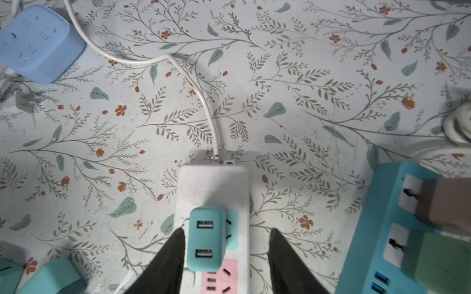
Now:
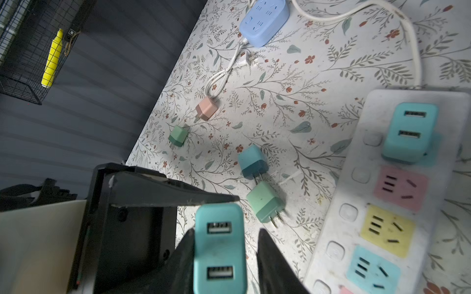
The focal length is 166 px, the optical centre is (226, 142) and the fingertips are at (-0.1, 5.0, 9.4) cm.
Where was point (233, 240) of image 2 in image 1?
out of view
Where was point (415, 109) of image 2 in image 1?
[204, 218]
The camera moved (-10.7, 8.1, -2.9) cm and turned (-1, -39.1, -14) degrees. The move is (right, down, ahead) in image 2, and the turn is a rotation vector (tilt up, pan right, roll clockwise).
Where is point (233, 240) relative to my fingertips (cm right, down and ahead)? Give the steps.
In image 1: out of view, so can't triangulate
Depth by eye ≈ 7.9 cm
Right of the camera ≈ 0.3 cm
Down from the camera ≈ 4.4 cm
From the fingertips = (right, down, depth) − fingertips = (0.3, 4.4, 7.9) − (-0.1, 5.0, 9.4) = (0.4, -0.6, -1.5) cm
Between the fingers? maybe
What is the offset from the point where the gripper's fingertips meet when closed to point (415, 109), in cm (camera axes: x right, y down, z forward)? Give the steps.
In image 1: (204, 218)
Lens distortion: small
With the camera's turn undone = (204, 218) rotated by (1, 39.1, 14) degrees = (305, 230)
Parallax in y = 230 − 109 = 121 px
Pixels from centre = 230 − 142 = 88 px
Depth = (focal length × move down − pixels from centre × move ahead) ÷ parallax = (166 × 8.1 − 88 × (-2.9)) ÷ 121 = (1344.6 − (-255.2)) ÷ 121 = 1599.8 ÷ 121 = 13.2 cm
Right of the camera = (x − centre x) × depth ÷ focal length = (415 − 226) × 13.2 ÷ 166 = 15.0 cm
Down from the camera = (y − centre y) × depth ÷ focal length = (109 − 142) × 13.2 ÷ 166 = -2.6 cm
From the fingertips = (right, down, depth) − fingertips = (15.0, -2.6, 13.2) − (-0.1, 5.0, 9.4) = (15.1, -7.6, 3.8) cm
Between the fingers? no
